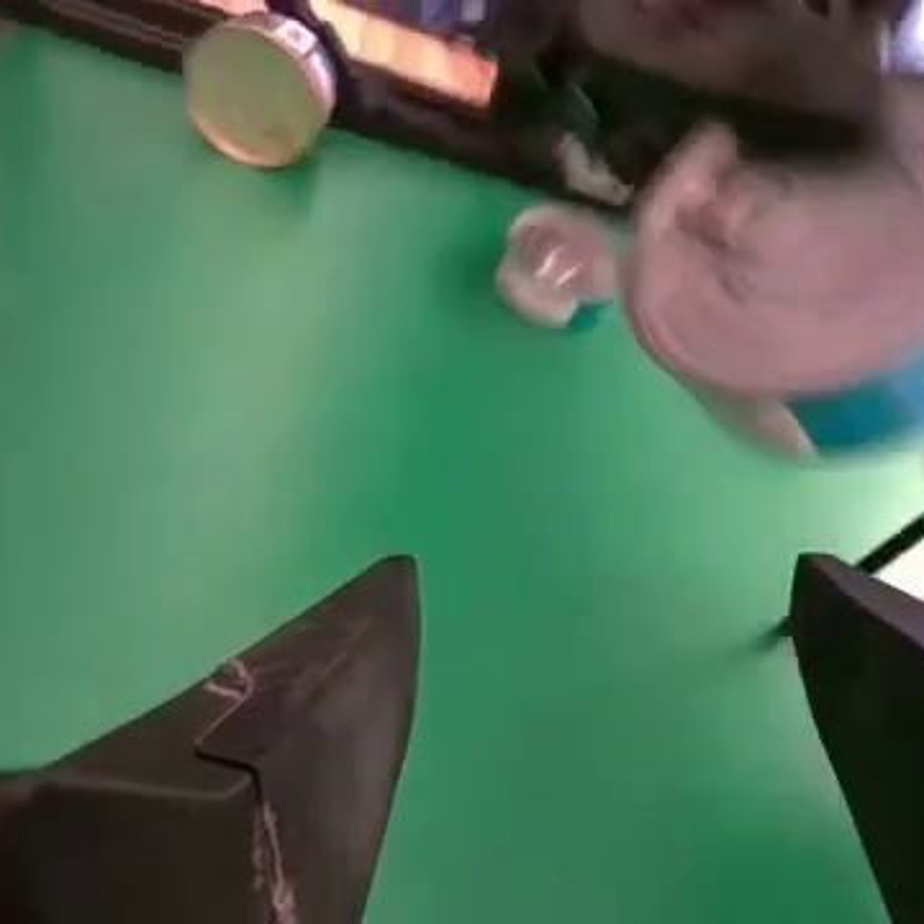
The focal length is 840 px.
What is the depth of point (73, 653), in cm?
31.9
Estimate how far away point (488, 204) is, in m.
0.604
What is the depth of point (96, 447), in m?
0.373
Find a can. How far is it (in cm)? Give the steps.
Location: (257, 73)
Endpoints: (186, 89), (334, 89)
Size in pixels = 334 - 186 = 148 px
Physical size: about 8.8 cm
Depth = focal length * physical size / size in pixels = 840 * 8.8 / 148 = 49.9 cm
